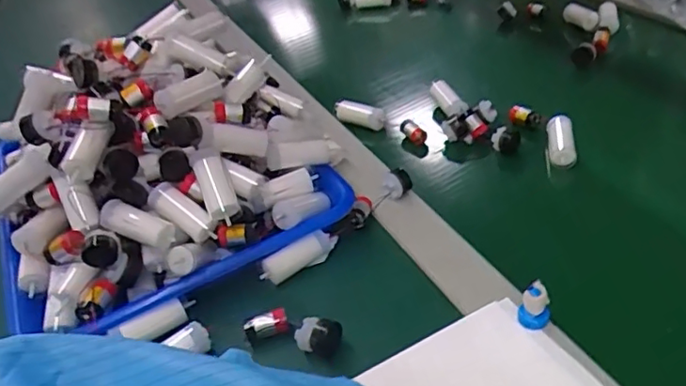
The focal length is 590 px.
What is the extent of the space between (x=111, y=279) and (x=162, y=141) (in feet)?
0.322

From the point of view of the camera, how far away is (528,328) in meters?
0.361

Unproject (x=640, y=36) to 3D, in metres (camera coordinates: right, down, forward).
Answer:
(0.371, -0.196, 0.717)

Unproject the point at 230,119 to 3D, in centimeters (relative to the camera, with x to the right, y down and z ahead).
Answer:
(-8.2, -5.3, 43.6)

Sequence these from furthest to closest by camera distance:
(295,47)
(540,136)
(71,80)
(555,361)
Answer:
(295,47), (540,136), (71,80), (555,361)

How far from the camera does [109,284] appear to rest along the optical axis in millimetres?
403

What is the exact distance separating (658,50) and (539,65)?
0.164 metres

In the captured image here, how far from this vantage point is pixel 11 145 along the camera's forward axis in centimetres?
56.0

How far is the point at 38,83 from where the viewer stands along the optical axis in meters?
0.456

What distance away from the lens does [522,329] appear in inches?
14.21

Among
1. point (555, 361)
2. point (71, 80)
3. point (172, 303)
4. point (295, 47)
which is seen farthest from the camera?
point (295, 47)

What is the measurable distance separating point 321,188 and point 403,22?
19.47 inches

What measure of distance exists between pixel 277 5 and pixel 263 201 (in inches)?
25.43

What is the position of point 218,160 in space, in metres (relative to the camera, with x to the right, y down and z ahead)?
(-0.086, -0.023, 0.415)

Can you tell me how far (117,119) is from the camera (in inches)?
16.03

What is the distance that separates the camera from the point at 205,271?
0.401m

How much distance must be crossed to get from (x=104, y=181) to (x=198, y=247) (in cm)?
8.2

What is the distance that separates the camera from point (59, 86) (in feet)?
1.459

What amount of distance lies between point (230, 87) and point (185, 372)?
0.295 m

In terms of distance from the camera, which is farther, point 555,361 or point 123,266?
point 123,266

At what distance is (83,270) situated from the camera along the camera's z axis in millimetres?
397

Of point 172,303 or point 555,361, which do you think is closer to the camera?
point 555,361

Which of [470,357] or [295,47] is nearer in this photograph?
[470,357]
